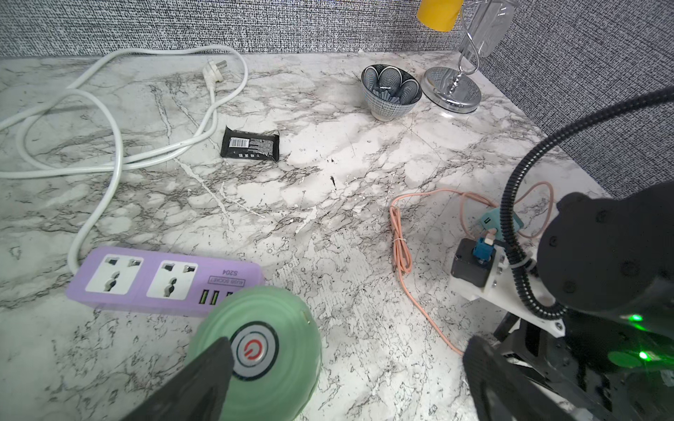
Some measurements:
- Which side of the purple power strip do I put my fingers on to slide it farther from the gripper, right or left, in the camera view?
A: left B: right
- B
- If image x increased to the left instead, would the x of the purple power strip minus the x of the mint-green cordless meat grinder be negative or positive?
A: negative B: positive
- B
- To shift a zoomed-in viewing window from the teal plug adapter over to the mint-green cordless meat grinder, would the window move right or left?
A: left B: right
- A
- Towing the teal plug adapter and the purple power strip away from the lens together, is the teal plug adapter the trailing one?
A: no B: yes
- A
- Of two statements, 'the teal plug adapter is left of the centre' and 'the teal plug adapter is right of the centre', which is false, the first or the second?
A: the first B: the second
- A
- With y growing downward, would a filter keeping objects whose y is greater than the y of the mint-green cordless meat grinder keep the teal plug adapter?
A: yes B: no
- B
